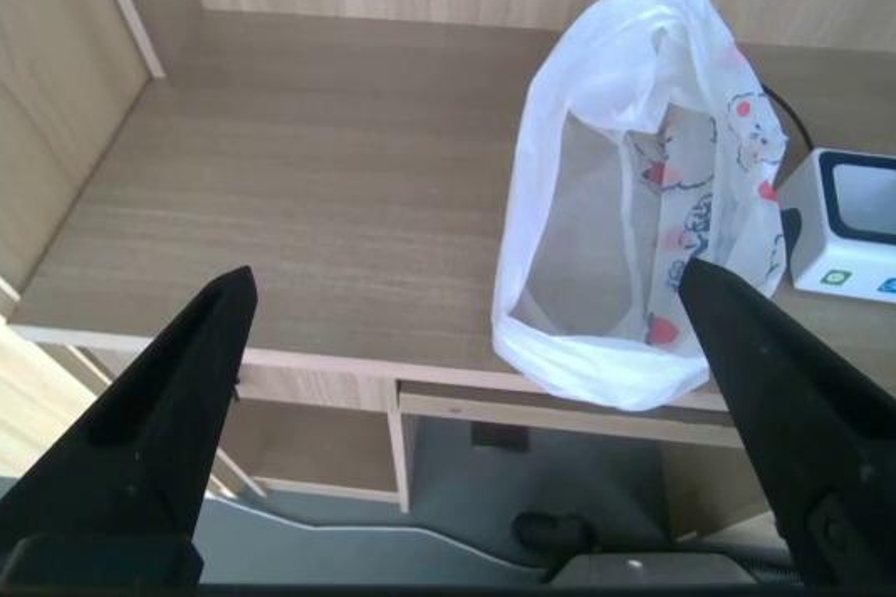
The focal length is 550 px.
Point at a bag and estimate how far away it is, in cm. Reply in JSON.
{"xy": [651, 145], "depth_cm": 54.2}
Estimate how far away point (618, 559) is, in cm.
96.0
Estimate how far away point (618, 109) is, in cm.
52.6
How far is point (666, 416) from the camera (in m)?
0.508
